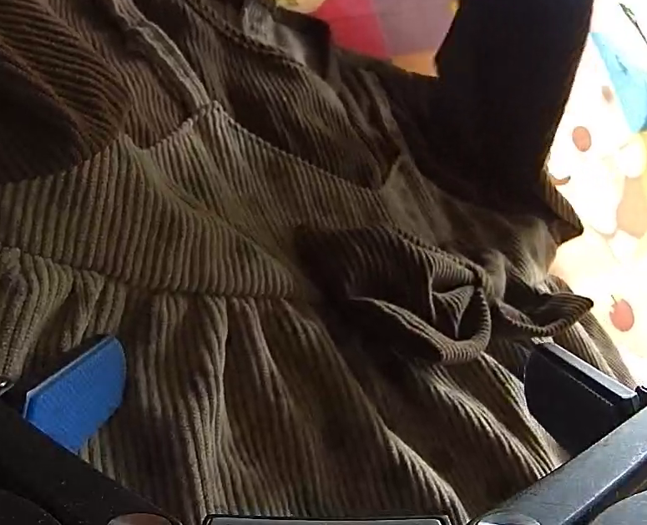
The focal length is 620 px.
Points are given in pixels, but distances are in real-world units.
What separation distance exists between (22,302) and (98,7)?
0.484 ft

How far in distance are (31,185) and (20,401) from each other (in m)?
0.080

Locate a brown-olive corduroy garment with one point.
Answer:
[189,180]

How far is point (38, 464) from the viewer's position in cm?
7.6

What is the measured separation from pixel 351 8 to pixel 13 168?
0.345 m

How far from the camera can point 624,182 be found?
1.563ft

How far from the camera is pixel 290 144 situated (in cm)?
25.4

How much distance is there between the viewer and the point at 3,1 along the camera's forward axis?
0.153 m

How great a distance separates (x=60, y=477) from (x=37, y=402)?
2.6cm

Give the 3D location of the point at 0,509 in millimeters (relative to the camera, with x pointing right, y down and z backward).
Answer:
(-38, 31, -64)

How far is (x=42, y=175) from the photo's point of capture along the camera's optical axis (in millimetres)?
157

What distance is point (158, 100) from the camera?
0.222 m

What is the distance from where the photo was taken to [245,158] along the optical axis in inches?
9.28

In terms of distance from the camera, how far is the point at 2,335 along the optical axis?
124mm

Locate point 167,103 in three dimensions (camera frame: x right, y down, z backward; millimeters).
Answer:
(-59, -59, -225)
